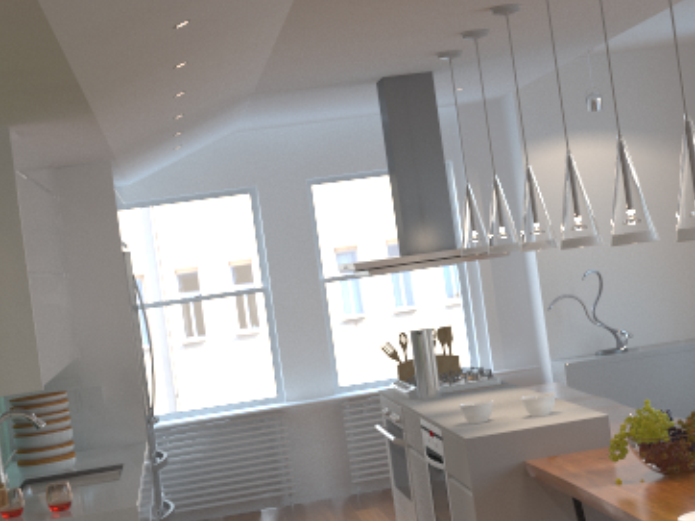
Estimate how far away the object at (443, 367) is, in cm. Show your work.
Opposite edges: (397, 371), (460, 367)
Real span ≈ 36.2 cm
Span in pixels = √((460 − 397)² + (371 − 367)²) = 63 px
Focal length ≈ 1700 px
Depth = focal length × real span / span in pixels = 1700 × 36.2 / 63 = 976.8 cm
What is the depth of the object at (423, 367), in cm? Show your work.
Opposite edges: (421, 328), (429, 398)
Real span ≈ 36.2 cm
Span in pixels = √((429 − 421)² + (398 − 328)²) = 70 px
Depth = focal length × real span / span in pixels = 1700 × 36.2 / 70 = 879.1 cm
